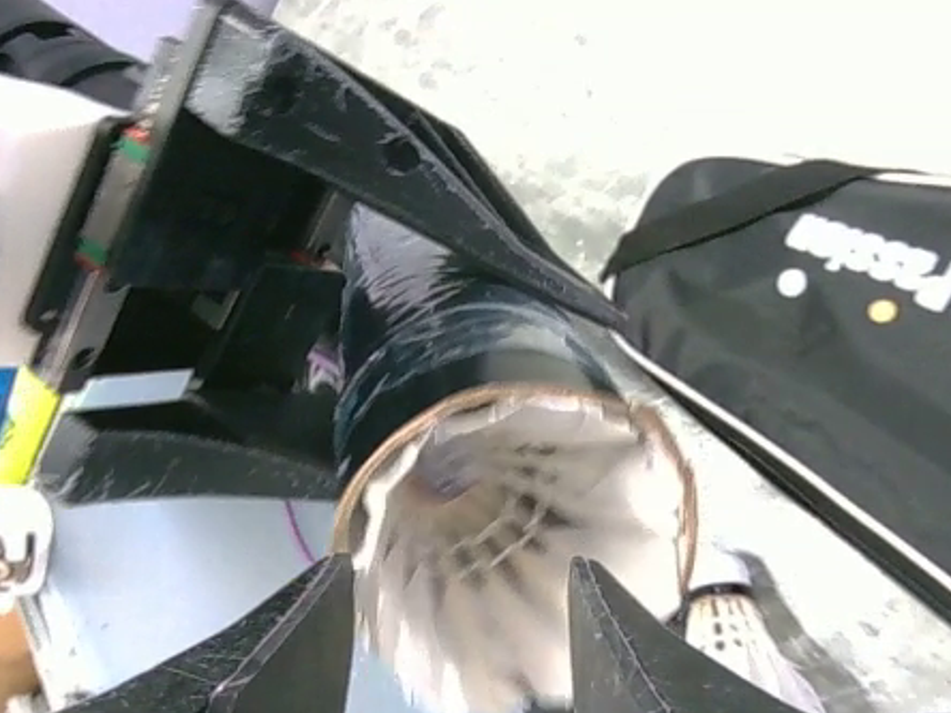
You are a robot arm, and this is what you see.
State whether the gripper appears to the left or right of the black bag at pixel <926, 352> in the photo. left
I need the black bag at pixel <926, 352> at the white feather shuttlecock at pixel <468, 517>. Do I move it left or right in the picture? left
Destination is the black bag at pixel <926, 352>. Moving the white feather shuttlecock there: closer to the camera or farther from the camera? farther
To get the black bag at pixel <926, 352> to the white feather shuttlecock, which way does it have to go in the frame: down or up? down
